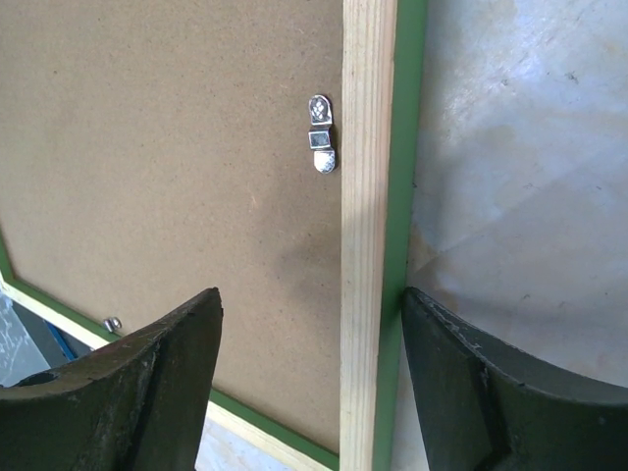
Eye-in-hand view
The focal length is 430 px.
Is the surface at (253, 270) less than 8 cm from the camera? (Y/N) N.
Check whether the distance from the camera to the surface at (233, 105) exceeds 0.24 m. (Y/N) N.
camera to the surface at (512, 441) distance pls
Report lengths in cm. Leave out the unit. 6.4
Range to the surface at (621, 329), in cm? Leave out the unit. 10.6
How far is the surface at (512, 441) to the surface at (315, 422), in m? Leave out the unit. 0.141
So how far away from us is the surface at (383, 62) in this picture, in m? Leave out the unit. 0.113
